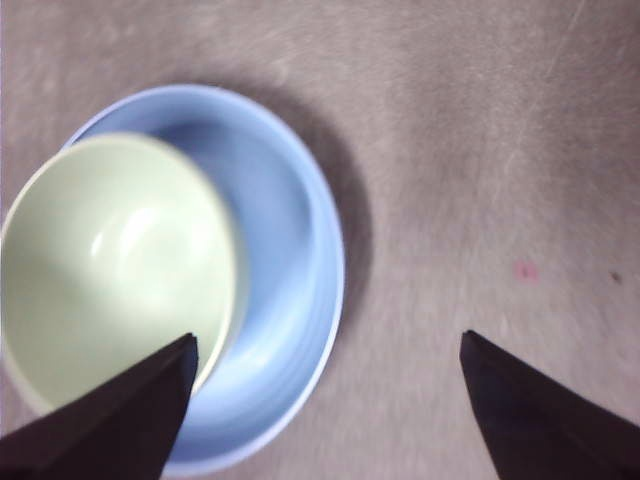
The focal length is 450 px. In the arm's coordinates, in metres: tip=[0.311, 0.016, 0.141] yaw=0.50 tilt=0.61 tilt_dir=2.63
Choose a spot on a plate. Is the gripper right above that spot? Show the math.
Plate: at (285, 301)
Where the gripper would land: (406, 326)
Offset right in the picture ≈ -0.063 m
Offset up in the picture ≈ 0.012 m
Picture right, in the arm's axes = (cos(yaw), sin(yaw)) = (cos(0.50), sin(0.50)) = (0.878, 0.479)
Picture up, in the arm's axes = (-sin(yaw), cos(yaw)) = (-0.479, 0.878)
Move = offset right · picture right + offset up · picture up = -0.063 · (0.878, 0.479) + 0.012 · (-0.479, 0.878) = (-0.061, -0.020) m
Goal = tip + move = (0.311, 0.016) + (-0.061, -0.020) = (0.250, -0.004) m
Length of the move = √((-0.061)² + (-0.020)²) = 0.064 m
Lined up (within 0.02 m)? 0.064 ≥ 0.02, so no
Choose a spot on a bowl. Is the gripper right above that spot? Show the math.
Bowl: at (115, 271)
Where the gripper would land: (406, 326)
Offset right in the picture ≈ -0.175 m
Offset up in the picture ≈ 0.028 m
Picture right, in the arm's axes = (cos(yaw), sin(yaw)) = (cos(0.50), sin(0.50)) = (0.878, 0.479)
Picture up, in the arm's axes = (-sin(yaw), cos(yaw)) = (-0.479, 0.878)
Move = offset right · picture right + offset up · picture up = -0.175 · (0.878, 0.479) + 0.028 · (-0.479, 0.878) = (-0.167, -0.059) m
Goal = tip + move = (0.311, 0.016) + (-0.167, -0.059) = (0.144, -0.043) m
Length of the move = √((-0.167)² + (-0.059)²) = 0.177 m
Lined up (within 0.02 m)? 0.177 ≥ 0.02, so no
